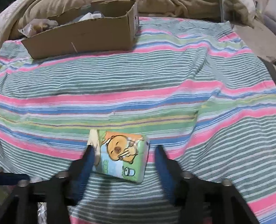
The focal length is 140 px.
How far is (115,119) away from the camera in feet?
0.562

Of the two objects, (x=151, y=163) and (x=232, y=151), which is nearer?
(x=232, y=151)

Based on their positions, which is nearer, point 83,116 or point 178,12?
point 83,116

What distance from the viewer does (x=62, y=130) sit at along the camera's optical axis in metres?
0.174

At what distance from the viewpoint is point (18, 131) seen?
17.6 cm

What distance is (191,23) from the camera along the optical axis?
0.294 m

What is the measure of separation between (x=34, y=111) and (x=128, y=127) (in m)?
0.166

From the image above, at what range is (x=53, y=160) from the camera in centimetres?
15.8

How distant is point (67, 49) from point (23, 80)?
0.371 ft

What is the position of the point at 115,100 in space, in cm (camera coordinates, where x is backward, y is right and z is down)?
(-18.2, -3.0, -1.6)

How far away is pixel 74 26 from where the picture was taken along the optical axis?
184 millimetres

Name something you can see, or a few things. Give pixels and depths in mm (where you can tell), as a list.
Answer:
- cartoon animal (122, 158): 127 mm
- clear plastic stand (223, 1)
- cardboard box (86, 30): 194 mm
- striped towel (127, 89): 184 mm

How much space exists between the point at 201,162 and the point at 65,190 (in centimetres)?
10.4

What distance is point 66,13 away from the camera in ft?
0.853

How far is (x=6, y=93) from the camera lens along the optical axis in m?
0.203

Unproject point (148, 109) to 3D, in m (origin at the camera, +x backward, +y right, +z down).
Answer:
(-0.167, 0.012, -0.003)

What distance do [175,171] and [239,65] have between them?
0.783 feet

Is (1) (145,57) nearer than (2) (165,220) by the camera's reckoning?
No
